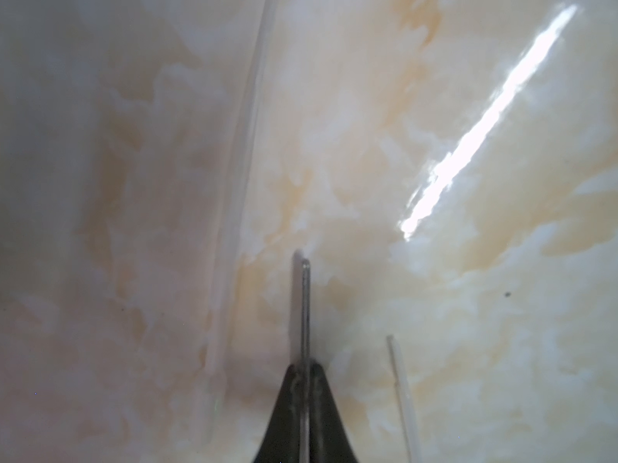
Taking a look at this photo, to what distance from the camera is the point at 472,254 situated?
79 millimetres

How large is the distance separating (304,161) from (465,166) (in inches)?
1.71

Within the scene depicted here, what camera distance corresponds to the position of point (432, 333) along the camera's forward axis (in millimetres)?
89

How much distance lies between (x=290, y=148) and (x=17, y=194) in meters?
0.09

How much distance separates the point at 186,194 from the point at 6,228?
2.70 inches

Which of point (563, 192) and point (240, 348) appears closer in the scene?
point (563, 192)

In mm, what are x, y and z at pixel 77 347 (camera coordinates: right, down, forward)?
(-93, 44, 103)

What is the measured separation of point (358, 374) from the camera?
0.317 ft

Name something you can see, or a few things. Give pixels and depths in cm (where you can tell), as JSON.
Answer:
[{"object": "thin metal tweezers", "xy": [305, 305], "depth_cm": 8.8}, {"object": "clear dropper", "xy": [241, 159]}, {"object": "counter", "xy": [503, 320], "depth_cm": 8.5}]

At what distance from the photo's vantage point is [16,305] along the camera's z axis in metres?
0.10

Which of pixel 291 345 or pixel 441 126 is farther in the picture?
pixel 291 345

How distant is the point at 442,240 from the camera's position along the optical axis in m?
0.08

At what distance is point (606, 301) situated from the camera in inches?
3.17

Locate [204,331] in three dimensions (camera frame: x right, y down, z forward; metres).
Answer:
(-0.039, 0.034, 0.095)

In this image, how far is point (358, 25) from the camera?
62mm

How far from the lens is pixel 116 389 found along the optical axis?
109 millimetres

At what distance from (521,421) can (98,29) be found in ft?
0.59
